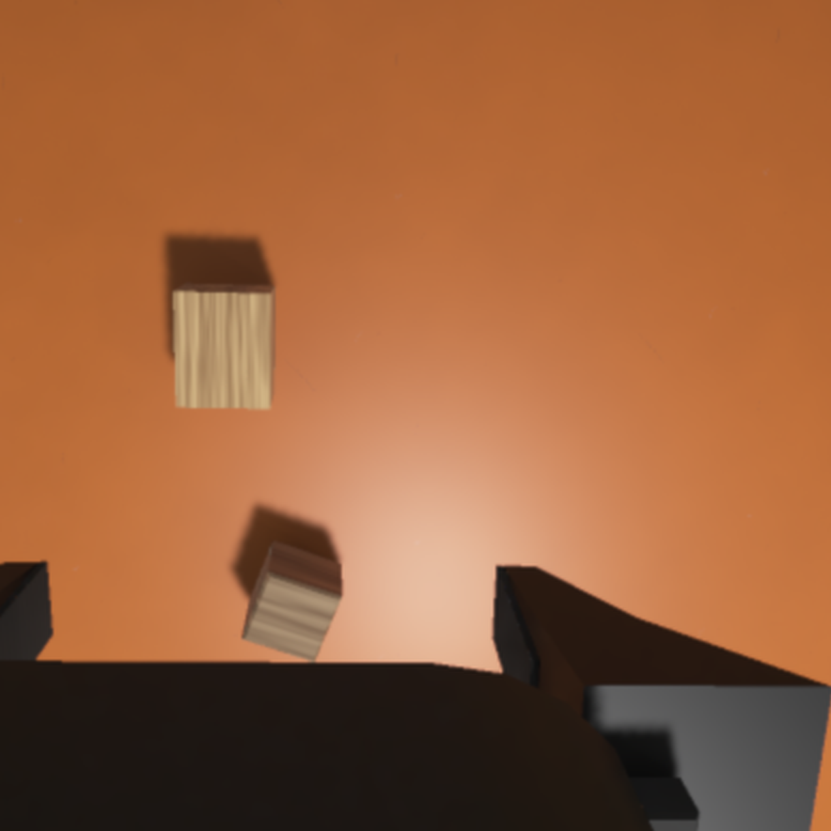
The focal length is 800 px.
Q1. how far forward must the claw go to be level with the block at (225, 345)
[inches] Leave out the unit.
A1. 7.7

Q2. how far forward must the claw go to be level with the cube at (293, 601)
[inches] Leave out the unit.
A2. 7.5

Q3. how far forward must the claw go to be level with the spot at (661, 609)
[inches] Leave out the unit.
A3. 9.1

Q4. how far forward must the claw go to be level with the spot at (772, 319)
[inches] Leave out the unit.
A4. 9.1

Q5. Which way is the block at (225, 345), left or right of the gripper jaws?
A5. left

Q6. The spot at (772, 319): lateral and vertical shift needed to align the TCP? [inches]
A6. 7.8 to the right; 0.4 up

